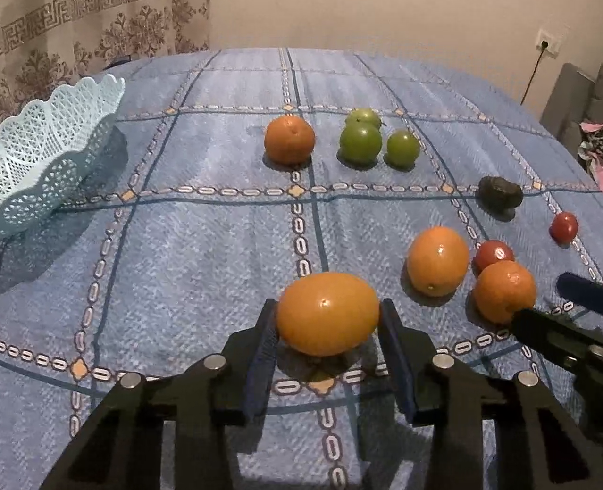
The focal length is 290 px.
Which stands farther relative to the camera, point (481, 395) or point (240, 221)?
point (240, 221)

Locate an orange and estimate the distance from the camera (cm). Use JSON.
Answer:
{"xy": [327, 319], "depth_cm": 10.4}

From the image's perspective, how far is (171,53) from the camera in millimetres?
793

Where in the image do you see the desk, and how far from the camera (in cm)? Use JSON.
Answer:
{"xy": [179, 256], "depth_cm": 15.9}

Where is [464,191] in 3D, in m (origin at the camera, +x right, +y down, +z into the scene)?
(0.137, -0.045, 0.215)

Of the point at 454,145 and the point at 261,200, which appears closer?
the point at 261,200

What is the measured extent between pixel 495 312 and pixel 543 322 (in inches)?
1.49

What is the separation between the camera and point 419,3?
765 mm

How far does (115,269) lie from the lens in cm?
14.7

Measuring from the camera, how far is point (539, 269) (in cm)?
16.7

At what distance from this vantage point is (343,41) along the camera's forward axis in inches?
36.59

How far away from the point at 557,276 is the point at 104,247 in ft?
1.077

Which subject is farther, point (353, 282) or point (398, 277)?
point (398, 277)

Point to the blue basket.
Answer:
[37,161]

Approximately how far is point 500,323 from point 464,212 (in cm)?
9.7

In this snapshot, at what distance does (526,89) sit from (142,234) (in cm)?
166.2

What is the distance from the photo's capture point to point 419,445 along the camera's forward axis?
0.337 ft

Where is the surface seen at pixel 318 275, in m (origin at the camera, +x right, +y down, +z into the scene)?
(0.007, 0.012, 0.119)

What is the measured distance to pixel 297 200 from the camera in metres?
0.196

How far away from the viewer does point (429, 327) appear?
143 mm
